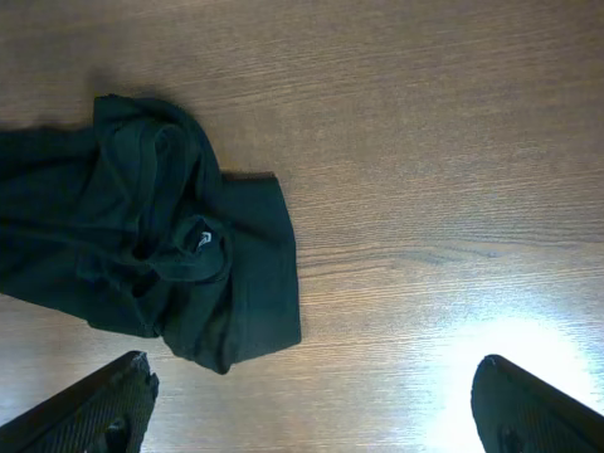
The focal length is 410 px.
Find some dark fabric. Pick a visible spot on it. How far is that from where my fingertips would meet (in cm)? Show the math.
Where the fingertips would meet: at (311, 375), depth ~ 9.5 cm
Dark fabric: at (91, 220), depth ~ 37.9 cm
Forward = object depth - fingertip depth = 37.9 - 9.5 = 28.4 cm
Right of the fingertips ~ -20.6 cm
Down from the fingertips ~ -3.9 cm
Straight-line distance = sqrt(forward**2 + right**2 + down**2) = sqrt(28.4**2 + (-20.6)**2 + (-3.9)**2) = 35.3 cm
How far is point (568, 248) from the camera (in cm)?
38.4
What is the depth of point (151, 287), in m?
0.39
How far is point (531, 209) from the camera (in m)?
0.38
